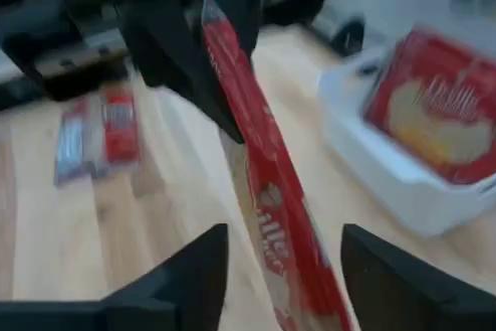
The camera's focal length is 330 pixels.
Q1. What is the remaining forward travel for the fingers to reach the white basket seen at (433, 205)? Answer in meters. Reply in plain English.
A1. The fingertips would draw level with the white basket seen at (433, 205) after a forward move of 0.147 meters.

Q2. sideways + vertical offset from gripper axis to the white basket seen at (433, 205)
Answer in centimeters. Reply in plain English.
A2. In the gripper frame, pointing the fingers straight at the white basket seen at (433, 205) calls for a shift of 13.5 centimeters right and 5.6 centimeters down.

